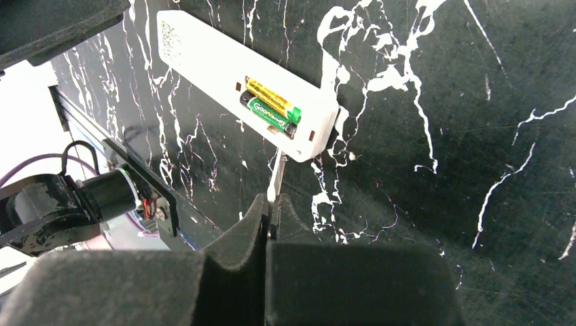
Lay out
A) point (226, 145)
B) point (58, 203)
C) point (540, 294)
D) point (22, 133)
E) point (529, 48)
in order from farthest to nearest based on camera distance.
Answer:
point (22, 133) → point (58, 203) → point (226, 145) → point (540, 294) → point (529, 48)

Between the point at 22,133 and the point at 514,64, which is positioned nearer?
the point at 514,64

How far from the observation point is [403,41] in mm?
124

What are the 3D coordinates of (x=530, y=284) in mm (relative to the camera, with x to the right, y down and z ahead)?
(103, 51, 125)

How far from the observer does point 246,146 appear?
22.2 cm

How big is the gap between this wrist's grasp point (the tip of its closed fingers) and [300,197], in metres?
0.056

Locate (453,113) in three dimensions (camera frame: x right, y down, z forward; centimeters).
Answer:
(6.8, -2.2, 12.1)

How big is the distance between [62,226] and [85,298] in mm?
381

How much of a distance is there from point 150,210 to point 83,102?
0.219 metres

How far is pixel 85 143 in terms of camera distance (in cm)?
43.6

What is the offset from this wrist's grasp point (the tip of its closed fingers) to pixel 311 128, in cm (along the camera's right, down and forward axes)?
(2.0, -3.7, 0.2)

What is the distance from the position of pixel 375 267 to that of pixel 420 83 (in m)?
0.114

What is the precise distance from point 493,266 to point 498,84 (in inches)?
3.18

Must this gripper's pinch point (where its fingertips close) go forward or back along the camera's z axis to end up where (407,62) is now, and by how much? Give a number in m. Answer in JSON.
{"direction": "back", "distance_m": 0.023}

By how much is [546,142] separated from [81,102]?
0.574 metres

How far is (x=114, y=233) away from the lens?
64.3cm

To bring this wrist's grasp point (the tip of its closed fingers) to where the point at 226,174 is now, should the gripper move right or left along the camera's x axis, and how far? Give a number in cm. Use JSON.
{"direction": "left", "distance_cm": 4.6}

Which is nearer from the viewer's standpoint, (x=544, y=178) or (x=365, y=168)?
(x=544, y=178)

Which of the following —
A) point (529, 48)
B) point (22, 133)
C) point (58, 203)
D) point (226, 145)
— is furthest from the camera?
point (22, 133)

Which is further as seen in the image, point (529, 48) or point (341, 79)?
point (341, 79)

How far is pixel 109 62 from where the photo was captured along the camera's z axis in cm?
34.3

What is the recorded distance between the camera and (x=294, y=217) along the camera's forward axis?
0.108 metres

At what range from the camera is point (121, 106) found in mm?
365

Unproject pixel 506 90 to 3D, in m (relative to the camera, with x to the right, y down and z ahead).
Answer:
(0.080, -0.028, 0.107)

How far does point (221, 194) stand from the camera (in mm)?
274

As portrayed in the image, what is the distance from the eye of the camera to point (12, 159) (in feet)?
1.851

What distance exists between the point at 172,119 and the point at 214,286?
266mm
